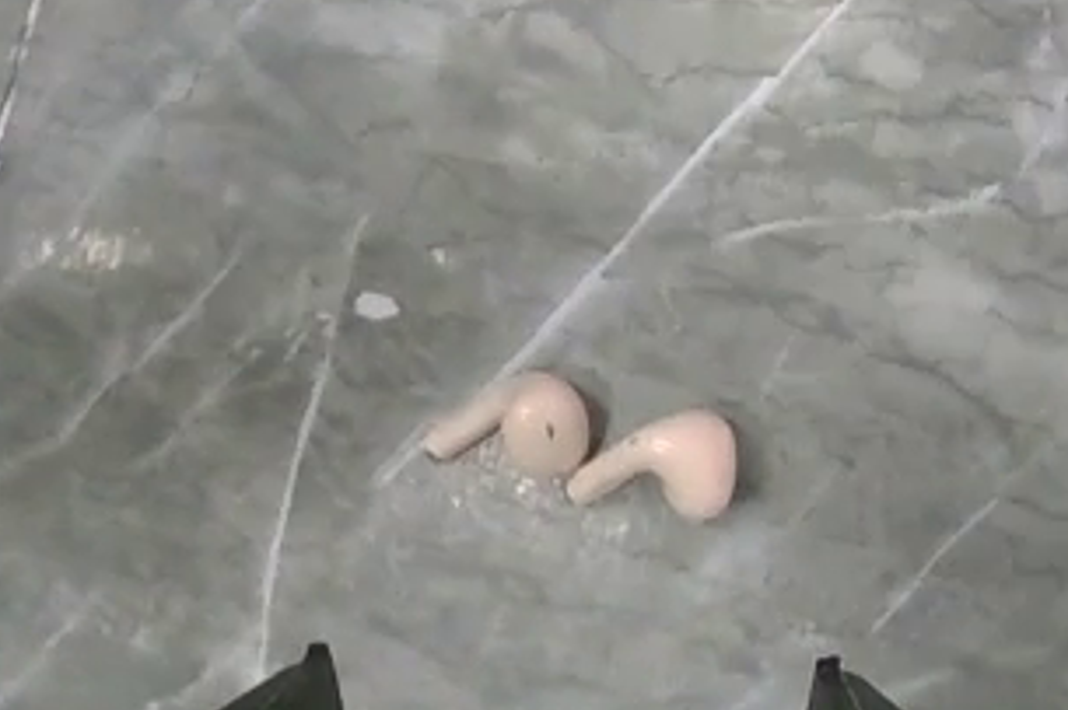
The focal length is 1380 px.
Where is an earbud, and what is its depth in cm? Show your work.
Pixel: (688, 449)
Edge pixels: (606, 451), (737, 471)
Span in the image = √((737 − 606)² + (471 − 451)²) = 133 px
True span ≈ 2.2 cm
Distance = focal length × true span ÷ span in the image = 1380 × 2.2 ÷ 133 = 22.8 cm
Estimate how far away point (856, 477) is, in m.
0.234
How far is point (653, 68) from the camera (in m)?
0.231
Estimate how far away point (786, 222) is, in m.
0.230
